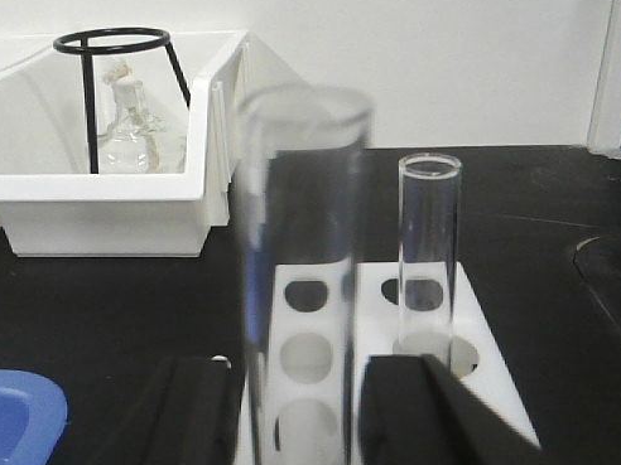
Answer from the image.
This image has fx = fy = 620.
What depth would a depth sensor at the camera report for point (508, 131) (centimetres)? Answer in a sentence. The range from the camera to point (508, 131) is 59.8 cm.
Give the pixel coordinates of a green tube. I can't spot any green tube.
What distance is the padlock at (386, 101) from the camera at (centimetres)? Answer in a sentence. I can't find the padlock in this picture.
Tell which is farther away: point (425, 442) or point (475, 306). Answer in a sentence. Between point (475, 306) and point (425, 442), the one that lies farther from the camera is point (475, 306).
